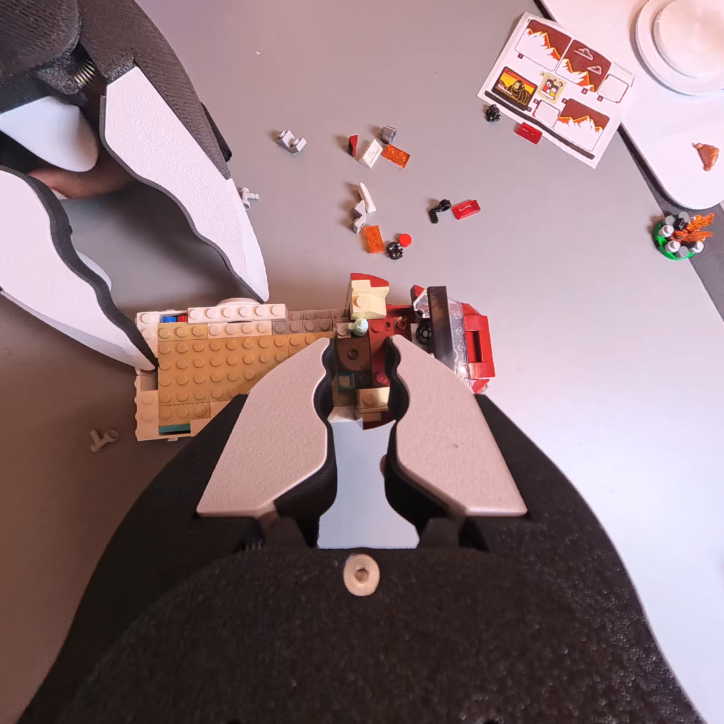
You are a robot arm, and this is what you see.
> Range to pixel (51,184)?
139 mm
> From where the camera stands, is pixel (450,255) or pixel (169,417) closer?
pixel (169,417)
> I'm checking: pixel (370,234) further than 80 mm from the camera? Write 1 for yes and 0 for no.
1
